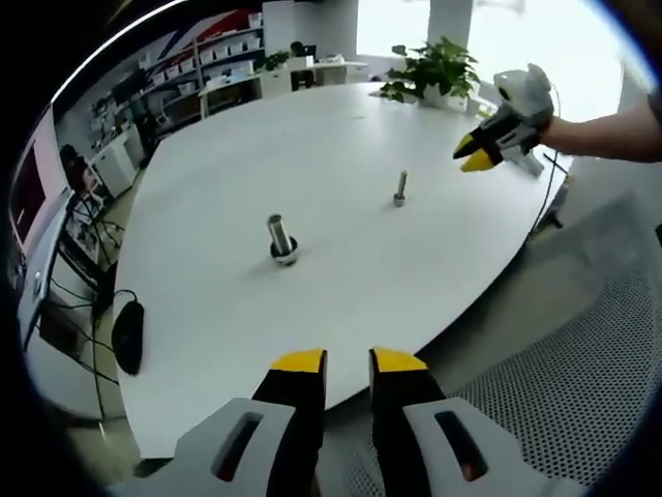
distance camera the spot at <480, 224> It's about 0.325 m away.
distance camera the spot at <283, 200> It's about 0.350 m away.
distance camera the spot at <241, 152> It's about 0.471 m away.
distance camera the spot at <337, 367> It's about 0.202 m away.
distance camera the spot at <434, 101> It's about 0.739 m away.
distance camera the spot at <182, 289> It's about 0.247 m away.
